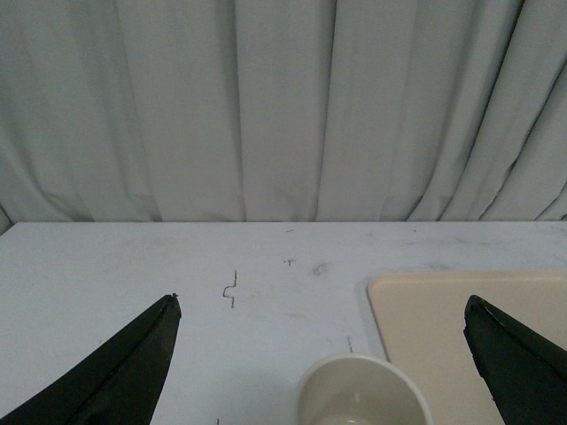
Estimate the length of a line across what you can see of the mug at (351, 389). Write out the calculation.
Physical span ≈ 8.9 cm
Edge pixels: (299, 389), (418, 389)
Apparent span = 418 − 299 = 119 px
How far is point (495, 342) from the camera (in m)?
0.086
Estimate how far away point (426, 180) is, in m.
0.561
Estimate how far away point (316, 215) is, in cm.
59.4
